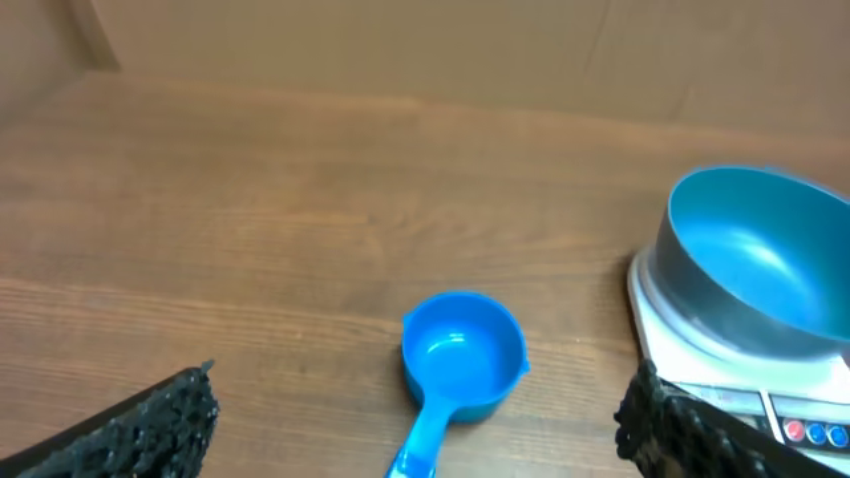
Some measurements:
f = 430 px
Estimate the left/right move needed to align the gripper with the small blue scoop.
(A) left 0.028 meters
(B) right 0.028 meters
(B) right 0.028 meters
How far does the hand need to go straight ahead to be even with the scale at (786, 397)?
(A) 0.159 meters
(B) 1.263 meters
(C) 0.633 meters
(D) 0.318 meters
(A) 0.159 meters
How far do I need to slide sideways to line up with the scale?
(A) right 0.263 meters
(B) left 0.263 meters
(A) right 0.263 meters
